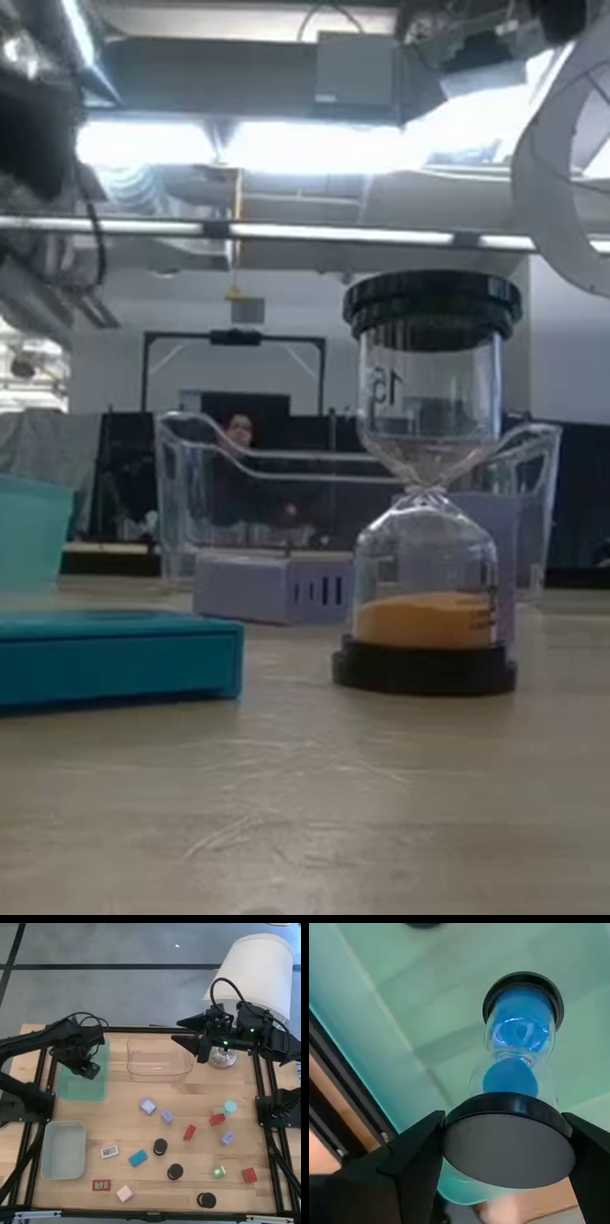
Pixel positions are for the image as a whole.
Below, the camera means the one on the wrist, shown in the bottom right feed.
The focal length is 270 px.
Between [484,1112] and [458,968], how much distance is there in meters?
0.148

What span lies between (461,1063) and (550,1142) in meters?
0.153

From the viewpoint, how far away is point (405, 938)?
0.196m

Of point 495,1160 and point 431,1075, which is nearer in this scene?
point 495,1160

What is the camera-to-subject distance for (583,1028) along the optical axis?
19.9 centimetres

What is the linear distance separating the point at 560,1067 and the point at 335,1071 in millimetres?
188

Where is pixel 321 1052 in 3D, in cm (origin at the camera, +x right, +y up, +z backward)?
(-11.3, 1.7, -22.9)

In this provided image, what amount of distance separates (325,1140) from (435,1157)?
0.221 meters

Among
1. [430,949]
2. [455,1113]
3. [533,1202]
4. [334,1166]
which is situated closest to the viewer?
[455,1113]

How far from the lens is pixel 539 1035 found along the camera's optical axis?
13.0 cm

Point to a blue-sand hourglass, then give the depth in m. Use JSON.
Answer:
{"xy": [511, 1082], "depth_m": 0.101}

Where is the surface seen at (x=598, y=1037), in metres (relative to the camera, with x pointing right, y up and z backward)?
(0.106, 0.028, -0.199)

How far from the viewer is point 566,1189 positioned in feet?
0.861

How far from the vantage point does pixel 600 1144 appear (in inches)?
2.87

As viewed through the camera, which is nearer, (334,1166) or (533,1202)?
(533,1202)

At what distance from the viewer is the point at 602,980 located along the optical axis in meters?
0.183

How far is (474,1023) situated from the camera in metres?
0.212

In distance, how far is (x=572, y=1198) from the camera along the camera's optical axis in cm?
26.5
